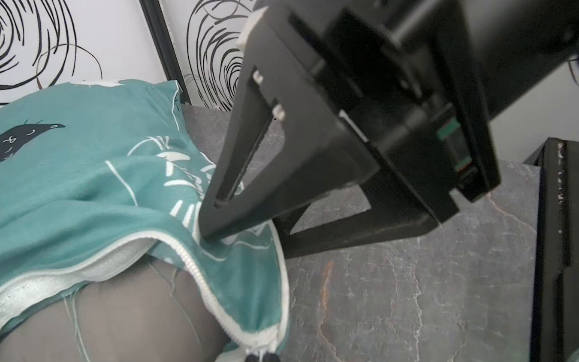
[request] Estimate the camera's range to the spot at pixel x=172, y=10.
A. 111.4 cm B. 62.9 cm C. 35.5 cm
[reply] B
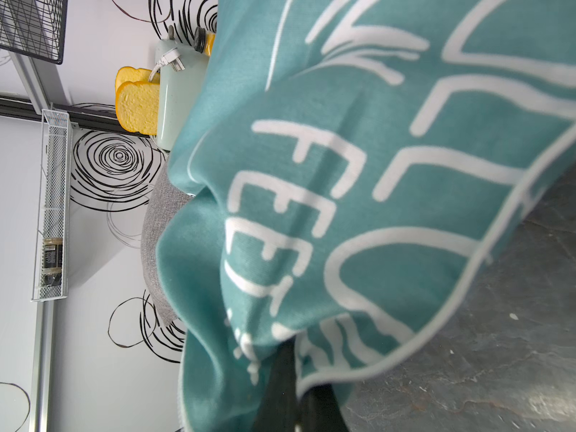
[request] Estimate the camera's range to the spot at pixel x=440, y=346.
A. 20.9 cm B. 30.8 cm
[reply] A
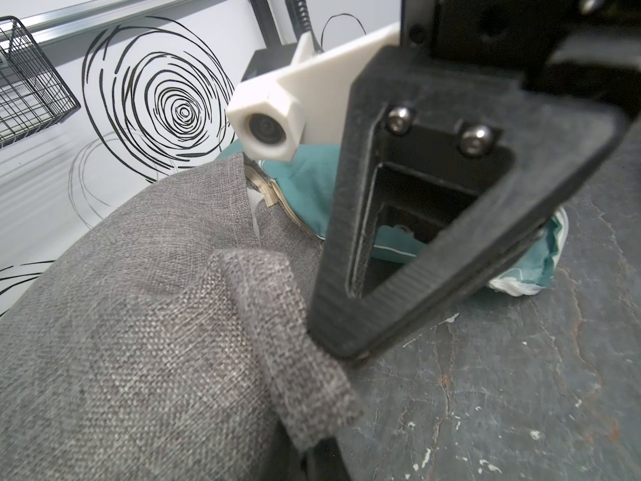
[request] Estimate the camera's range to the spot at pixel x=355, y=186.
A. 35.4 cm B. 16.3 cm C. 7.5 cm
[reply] C
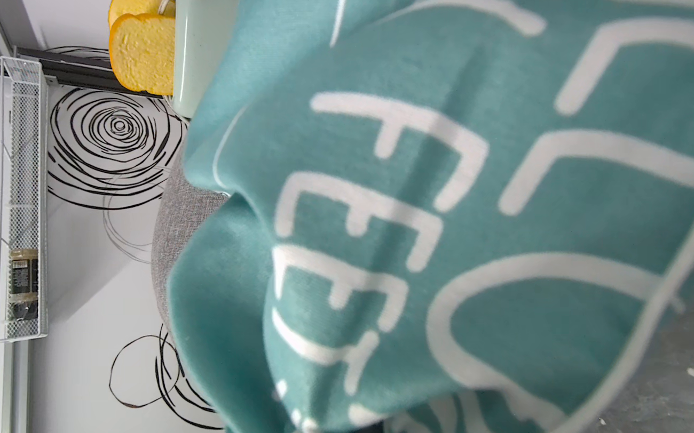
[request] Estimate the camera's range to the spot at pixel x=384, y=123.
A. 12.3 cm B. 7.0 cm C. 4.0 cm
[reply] B
